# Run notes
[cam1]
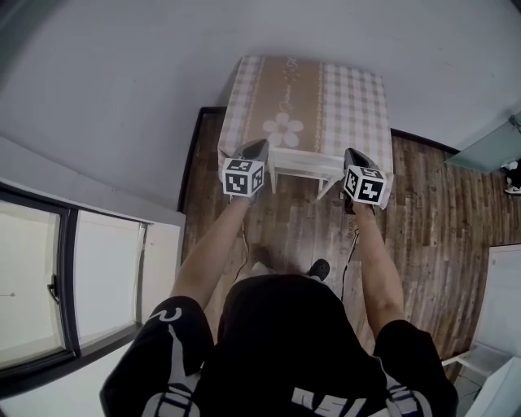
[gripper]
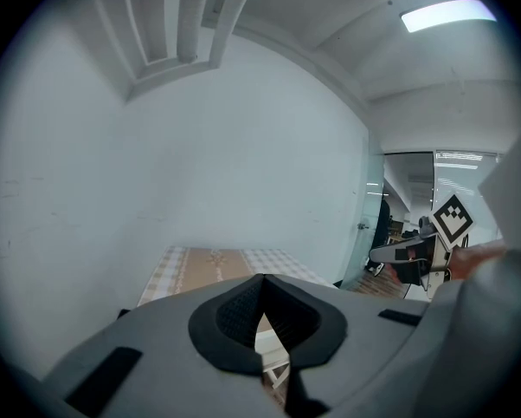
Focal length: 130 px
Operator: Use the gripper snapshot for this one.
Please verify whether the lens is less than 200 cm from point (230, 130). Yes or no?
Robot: yes
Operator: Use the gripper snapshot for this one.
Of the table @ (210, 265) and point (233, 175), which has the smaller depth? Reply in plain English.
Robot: In the comparison between the table @ (210, 265) and point (233, 175), the closer to the camera is the table @ (210, 265).
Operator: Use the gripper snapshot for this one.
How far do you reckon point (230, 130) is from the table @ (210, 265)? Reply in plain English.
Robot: As the crow flies, point (230, 130) to the table @ (210, 265) is 80.7 cm.
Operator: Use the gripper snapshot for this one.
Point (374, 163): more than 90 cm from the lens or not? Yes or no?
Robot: yes
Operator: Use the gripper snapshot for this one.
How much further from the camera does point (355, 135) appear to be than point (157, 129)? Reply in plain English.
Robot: How much farther point (355, 135) is than point (157, 129) from the camera: 76.2 cm.
